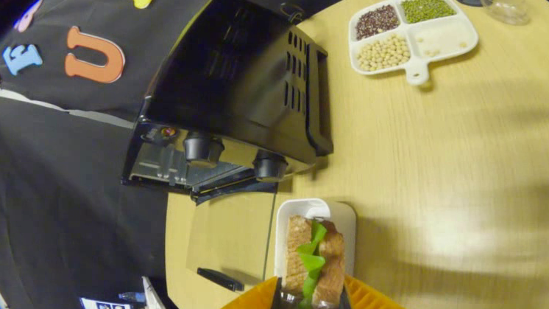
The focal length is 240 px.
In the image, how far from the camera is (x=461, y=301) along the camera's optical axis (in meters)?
0.115

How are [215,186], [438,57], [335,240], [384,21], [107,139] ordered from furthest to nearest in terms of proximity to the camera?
[107,139] → [215,186] → [384,21] → [438,57] → [335,240]

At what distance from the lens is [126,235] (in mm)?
1054

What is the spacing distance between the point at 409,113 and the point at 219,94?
0.189m

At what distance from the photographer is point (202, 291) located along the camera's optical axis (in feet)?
1.577

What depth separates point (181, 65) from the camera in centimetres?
17.9

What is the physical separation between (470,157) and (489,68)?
118 millimetres

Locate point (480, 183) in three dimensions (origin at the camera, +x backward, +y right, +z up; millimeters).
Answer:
(-143, 172, -21)

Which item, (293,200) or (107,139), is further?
(107,139)

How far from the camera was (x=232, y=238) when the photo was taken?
1.330ft

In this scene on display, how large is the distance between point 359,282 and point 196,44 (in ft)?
0.815

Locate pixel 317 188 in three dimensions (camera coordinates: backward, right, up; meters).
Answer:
(-0.287, 0.053, -0.047)

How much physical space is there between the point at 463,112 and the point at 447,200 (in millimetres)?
98

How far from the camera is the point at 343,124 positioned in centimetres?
28.6

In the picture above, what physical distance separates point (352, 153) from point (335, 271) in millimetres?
177

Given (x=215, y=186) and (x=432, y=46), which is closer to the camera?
(x=432, y=46)

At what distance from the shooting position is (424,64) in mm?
201

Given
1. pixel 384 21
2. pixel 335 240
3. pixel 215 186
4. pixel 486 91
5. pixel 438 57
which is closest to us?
pixel 335 240

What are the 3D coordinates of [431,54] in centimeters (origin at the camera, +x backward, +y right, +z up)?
(-20.0, 16.5, 13.4)

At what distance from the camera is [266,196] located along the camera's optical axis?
358mm

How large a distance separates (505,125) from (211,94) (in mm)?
261

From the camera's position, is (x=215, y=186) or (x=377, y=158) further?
(x=215, y=186)

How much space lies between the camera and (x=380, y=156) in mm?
233
